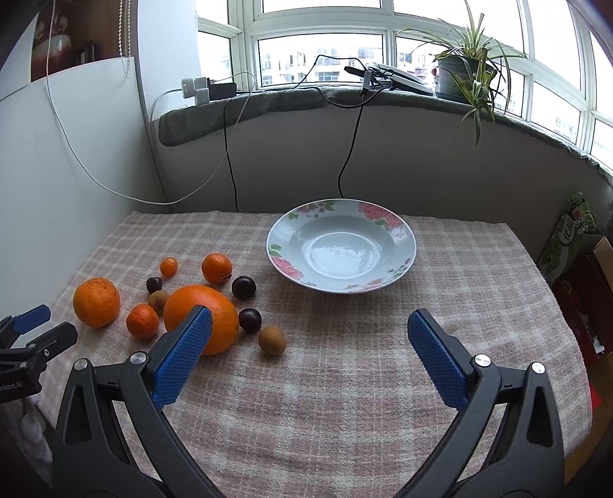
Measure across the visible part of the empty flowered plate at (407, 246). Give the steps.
True span ≈ 17.7 cm
Edge pixels: (266, 243), (416, 249)
Apparent span = √((416 - 266)² + (249 - 243)²) = 150 px
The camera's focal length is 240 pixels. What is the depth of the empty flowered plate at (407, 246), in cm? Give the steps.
Distance = focal length × true span / apparent span = 240 × 17.7 / 150 = 28.3 cm
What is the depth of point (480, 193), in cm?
43.7
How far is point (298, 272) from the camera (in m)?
0.251
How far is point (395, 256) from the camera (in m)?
0.264
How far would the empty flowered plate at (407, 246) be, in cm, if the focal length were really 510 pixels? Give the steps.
Distance = focal length × true span / apparent span = 510 × 17.7 / 150 = 60.2 cm
